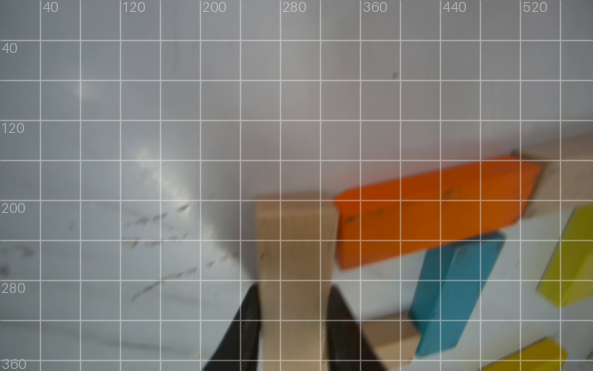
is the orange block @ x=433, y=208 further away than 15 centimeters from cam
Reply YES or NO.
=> NO.
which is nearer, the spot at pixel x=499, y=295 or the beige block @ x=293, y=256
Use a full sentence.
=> Of the spot at pixel x=499, y=295 and the beige block @ x=293, y=256, the one in front from the camera's view is the beige block @ x=293, y=256.
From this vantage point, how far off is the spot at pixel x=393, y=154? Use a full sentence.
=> In this image, the depth of the spot at pixel x=393, y=154 is roughly 8.4 centimeters.
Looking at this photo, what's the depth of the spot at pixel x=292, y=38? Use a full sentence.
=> Measured from the camera, the spot at pixel x=292, y=38 is 6.1 centimeters away.
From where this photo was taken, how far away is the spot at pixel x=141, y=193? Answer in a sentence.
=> The distance between the camera and the spot at pixel x=141, y=193 comes out to 7.2 centimeters.
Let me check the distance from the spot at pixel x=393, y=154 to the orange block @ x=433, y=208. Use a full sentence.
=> The Euclidean distance from the spot at pixel x=393, y=154 to the orange block @ x=433, y=208 measures 2.5 centimeters.
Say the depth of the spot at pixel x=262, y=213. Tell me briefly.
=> The spot at pixel x=262, y=213 sits 6.9 centimeters from the camera.
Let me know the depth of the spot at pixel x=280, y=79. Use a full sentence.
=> The spot at pixel x=280, y=79 is at a depth of 6.5 centimeters.
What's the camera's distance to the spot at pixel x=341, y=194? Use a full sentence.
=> The spot at pixel x=341, y=194 is at a depth of 8.4 centimeters.
